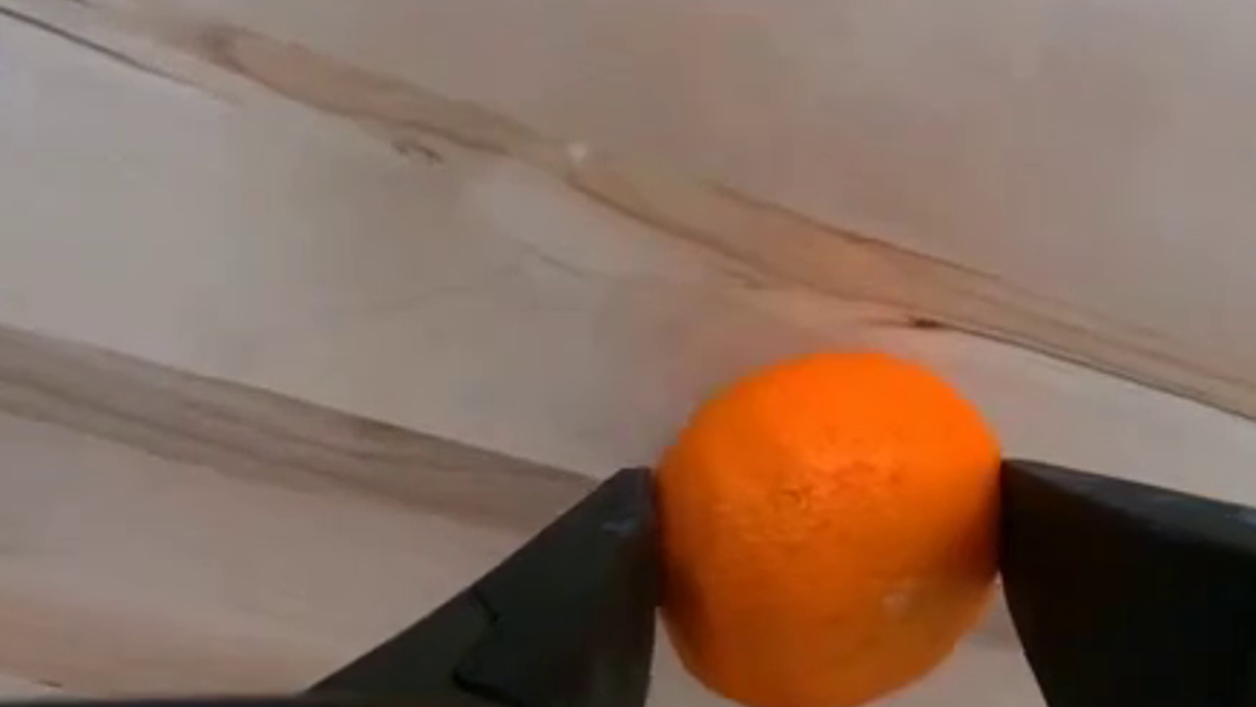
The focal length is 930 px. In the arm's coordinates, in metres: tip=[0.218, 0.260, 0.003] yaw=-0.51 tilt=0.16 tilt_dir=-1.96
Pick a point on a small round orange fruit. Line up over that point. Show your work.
Small round orange fruit: at (826, 530)
Where the gripper would land: (831, 502)
Gap right in the picture ~ -0.002 m
Gap up in the picture ~ 0.006 m (as if seen from straight overhead; perspective puts the point's pixel below the landing spot)
Picture right, in the arm's axes = (cos(yaw), sin(yaw)) = (cos(-0.51), sin(-0.51)) = (0.873, -0.488)
Picture up, in the arm's axes = (-sin(yaw), cos(yaw)) = (0.488, 0.873)
Move = gap right * picture right + gap up * picture up = -0.002 * (0.873, -0.488) + 0.006 * (0.488, 0.873) = (0.001, 0.006) m
Target = tip + move = (0.218, 0.260) + (0.001, 0.006) = (0.219, 0.266) m
Length of the move = sqrt(0.001**2 + 0.006**2) = 0.006 m
Lined up before the move (within 0.02 m)? 0.006 < 0.02, so yes
